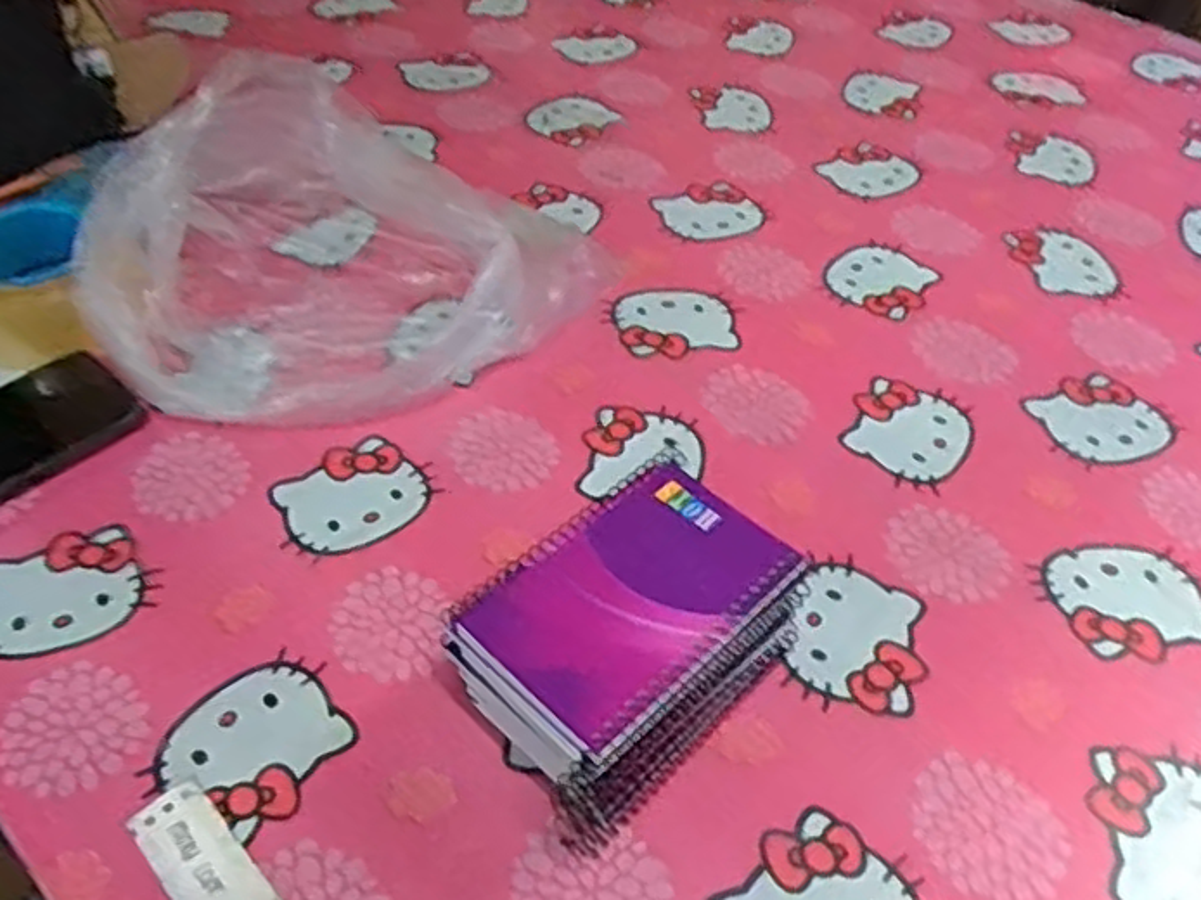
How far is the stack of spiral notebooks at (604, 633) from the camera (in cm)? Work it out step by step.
Opposite edges: (747, 516), (515, 763)
True span: about 15.4 cm
Span in pixels = sqrt((747 - 515)^2 + (763 - 516)^2) = 339 px
Focal length: about 990 px
Distance from the camera = focal length * true span / span in pixels = 990 * 15.4 / 339 = 45.0 cm
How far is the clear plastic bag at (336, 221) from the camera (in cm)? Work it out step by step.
Opposite edges: (73, 262), (608, 262)
True span: about 34.6 cm
Span in pixels = 608 - 73 = 535 px
Distance from the camera = focal length * true span / span in pixels = 990 * 34.6 / 535 = 64.0 cm
